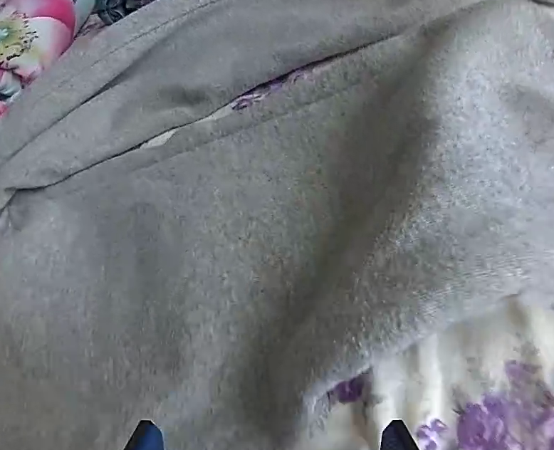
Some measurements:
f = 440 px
The pants @ column 271, row 203 is how far from the camera in centimetres?
=> 20.1 cm.
How far into the scene is the spot at column 377, row 124, counting from the camera in centimetres?
=> 20.0 cm.
If you measured from the camera, how much farther would the spot at column 254, row 341 be than the spot at column 523, row 303 in centimetres?
=> 2.8 cm.
What's the depth to the spot at column 23, row 297 in centimetres?
=> 22.4 cm.
Please give distance of the spot at column 523, row 303 from the spot at column 483, row 79. In centimetres, please.
=> 10.4 cm.
how far the pants @ column 271, row 203 from the spot at column 218, row 218
In centimetres, please.
=> 2.6 cm.
Could you estimate how far the spot at column 483, row 79 is from the camera in centimetres?
=> 17.8 cm.
